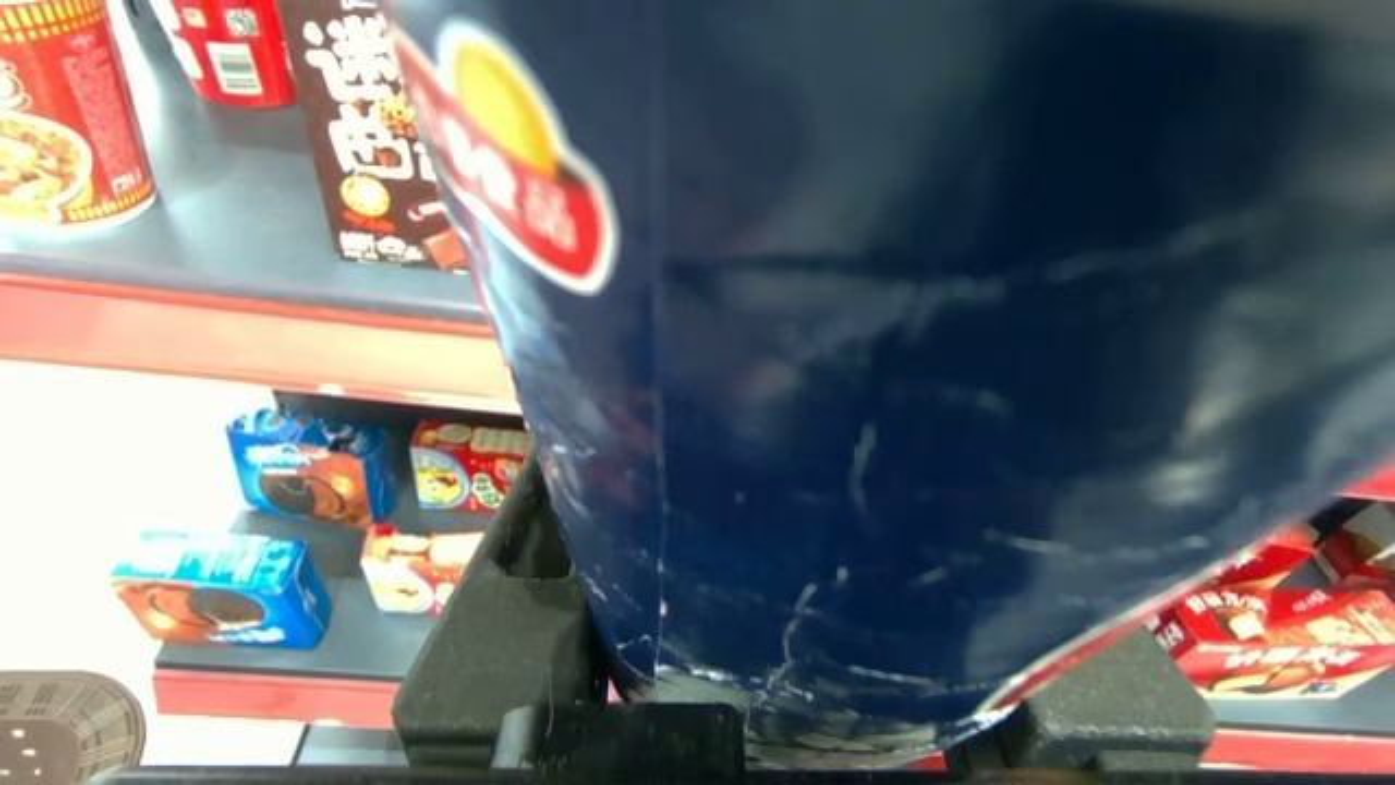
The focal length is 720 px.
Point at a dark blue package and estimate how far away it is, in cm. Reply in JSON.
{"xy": [312, 461], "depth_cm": 65.2}
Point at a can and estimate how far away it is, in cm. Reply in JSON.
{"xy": [75, 166], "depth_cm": 31.7}
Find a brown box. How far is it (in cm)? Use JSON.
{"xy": [389, 227], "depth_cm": 33.5}
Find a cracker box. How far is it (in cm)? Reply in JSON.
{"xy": [210, 587], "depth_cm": 54.2}
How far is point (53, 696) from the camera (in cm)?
24.0
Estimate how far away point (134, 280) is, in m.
0.32
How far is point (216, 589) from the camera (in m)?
0.54
